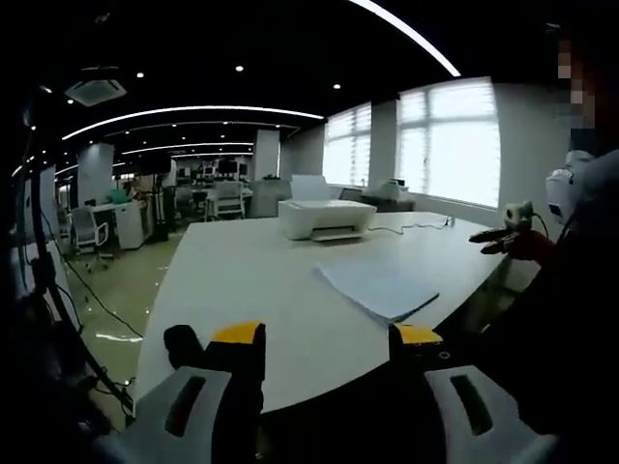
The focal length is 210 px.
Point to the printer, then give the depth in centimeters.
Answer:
[325,217], 89.2 centimeters

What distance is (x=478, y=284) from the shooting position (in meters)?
0.478

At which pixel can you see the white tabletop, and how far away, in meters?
[242, 280], 0.483 meters

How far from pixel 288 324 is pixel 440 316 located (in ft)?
1.031

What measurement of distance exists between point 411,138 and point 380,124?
744mm

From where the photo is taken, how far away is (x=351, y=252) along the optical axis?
0.741 metres

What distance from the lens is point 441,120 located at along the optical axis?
2.247 m

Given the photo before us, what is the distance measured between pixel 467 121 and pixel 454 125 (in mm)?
230

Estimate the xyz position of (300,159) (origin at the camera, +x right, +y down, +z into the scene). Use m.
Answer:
(-0.719, -2.253, 6.002)

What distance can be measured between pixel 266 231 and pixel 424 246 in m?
0.756

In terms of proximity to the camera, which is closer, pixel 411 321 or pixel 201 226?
pixel 411 321

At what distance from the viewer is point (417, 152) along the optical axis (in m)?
2.730

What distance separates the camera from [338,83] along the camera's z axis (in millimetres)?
2579

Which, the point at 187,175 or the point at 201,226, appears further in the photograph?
the point at 187,175

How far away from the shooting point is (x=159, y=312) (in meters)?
0.292

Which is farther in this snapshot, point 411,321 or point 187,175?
point 187,175

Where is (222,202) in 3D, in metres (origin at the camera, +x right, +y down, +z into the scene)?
(-1.586, -0.462, 2.913)

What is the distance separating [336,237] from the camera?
0.841m

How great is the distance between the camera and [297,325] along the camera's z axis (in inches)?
13.52
